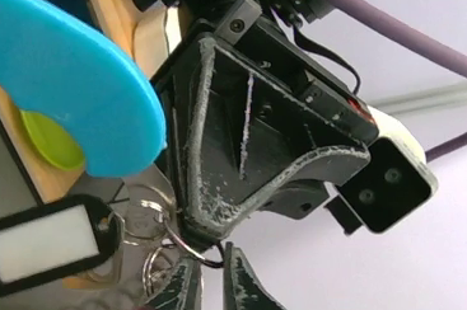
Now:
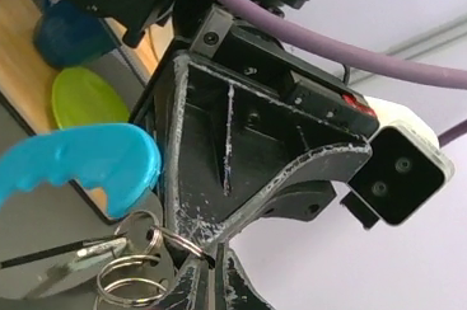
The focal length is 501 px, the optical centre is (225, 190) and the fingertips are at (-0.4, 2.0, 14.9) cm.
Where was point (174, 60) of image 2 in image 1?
[200, 41]
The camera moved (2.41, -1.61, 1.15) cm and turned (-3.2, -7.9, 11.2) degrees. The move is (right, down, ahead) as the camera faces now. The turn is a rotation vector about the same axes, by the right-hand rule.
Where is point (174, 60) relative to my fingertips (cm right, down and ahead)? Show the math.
In image 1: (200, 41)
Lens distortion: small
Corrected for the turn = (200, 41) rotated by (3.2, 7.9, -11.2) degrees = (237, 11)
Shift in x = 237 − 174 = 63 px
Pixels from centre = 237 − 225 = 12 px
Depth = (focal length × move right − pixels from centre × move ahead) ÷ shift = (501 × 2.41 − 12 × 1.15) ÷ 63 = (1207.41 − 13.8) ÷ 63 = 1193.61 ÷ 63 = 18.9 cm
Right of the camera = (x − centre x) × depth ÷ focal length = (174 − 225) × 18.9 ÷ 501 = -1.9 cm
Down from the camera = (y − centre y) × depth ÷ focal length = (60 − 190) × 18.9 ÷ 501 = -4.9 cm
Offset = (right, down, depth) − fingertips = (-1.9, -4.9, 18.9) − (-0.4, 2.0, 14.9) = (-1.5, -6.9, 4.0) cm
Is that point where the fingertips would close? no
